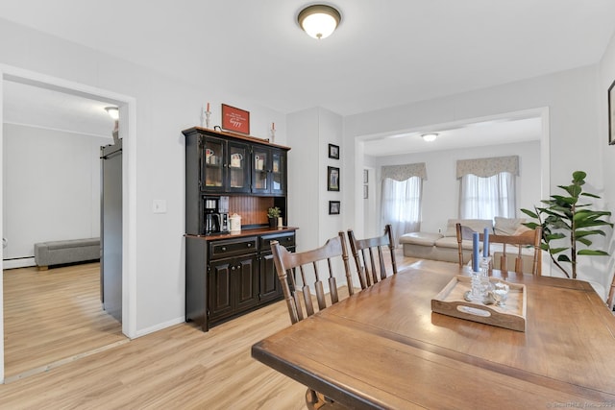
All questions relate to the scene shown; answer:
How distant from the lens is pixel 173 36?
2.25 meters

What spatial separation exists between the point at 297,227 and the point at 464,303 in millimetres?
2916

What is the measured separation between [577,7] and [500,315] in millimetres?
2153

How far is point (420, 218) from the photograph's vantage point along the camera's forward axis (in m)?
7.59

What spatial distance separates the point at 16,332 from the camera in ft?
8.98

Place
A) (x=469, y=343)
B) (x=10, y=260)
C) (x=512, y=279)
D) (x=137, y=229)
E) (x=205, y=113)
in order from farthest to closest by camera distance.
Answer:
(x=10, y=260) > (x=205, y=113) > (x=137, y=229) > (x=512, y=279) > (x=469, y=343)

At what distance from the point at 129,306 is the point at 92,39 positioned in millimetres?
2193

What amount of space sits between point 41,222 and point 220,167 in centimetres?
455

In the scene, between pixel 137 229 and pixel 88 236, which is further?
pixel 88 236

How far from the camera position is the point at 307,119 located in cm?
397

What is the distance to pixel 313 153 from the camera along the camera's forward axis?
153 inches

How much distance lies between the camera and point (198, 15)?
79.0 inches

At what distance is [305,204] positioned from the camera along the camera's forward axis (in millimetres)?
3965

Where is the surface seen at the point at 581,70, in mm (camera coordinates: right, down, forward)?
(2510, -1231, 2746)

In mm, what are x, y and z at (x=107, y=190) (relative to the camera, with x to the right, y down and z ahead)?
(-2142, -154, 3209)

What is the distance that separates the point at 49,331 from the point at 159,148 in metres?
1.97

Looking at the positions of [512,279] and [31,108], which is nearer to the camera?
[512,279]

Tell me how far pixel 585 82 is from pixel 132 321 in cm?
461

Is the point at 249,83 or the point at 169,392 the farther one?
the point at 249,83

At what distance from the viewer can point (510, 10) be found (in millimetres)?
1942

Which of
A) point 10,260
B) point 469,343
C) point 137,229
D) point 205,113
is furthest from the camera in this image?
point 10,260

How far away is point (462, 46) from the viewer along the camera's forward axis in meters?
2.39

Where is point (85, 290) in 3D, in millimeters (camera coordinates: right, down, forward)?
(-2976, 1144, 4016)
